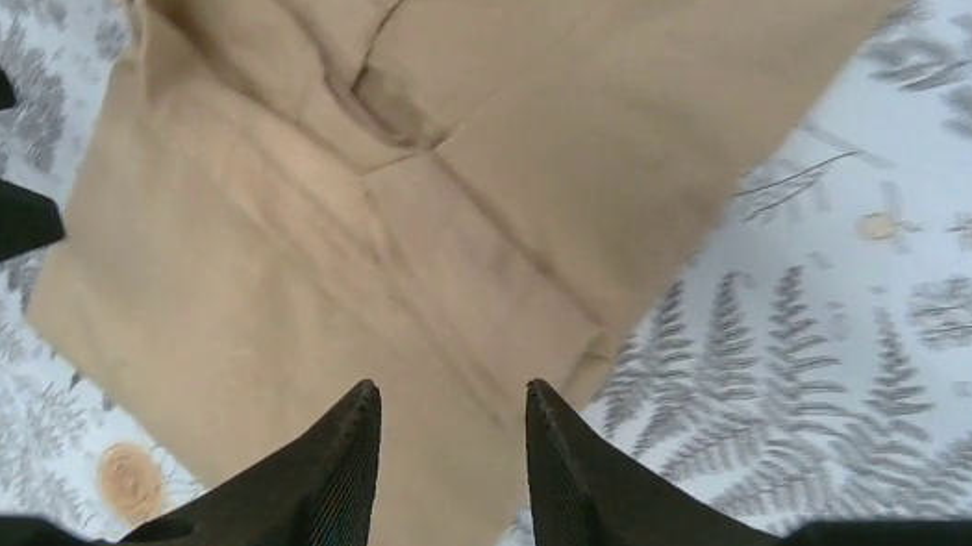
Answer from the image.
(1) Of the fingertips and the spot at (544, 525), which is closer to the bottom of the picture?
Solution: The spot at (544, 525)
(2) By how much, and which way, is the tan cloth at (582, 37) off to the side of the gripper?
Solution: Right by 0.043 metres
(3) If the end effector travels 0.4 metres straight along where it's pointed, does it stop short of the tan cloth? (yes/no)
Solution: No
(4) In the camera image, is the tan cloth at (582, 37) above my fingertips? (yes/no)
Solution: Yes
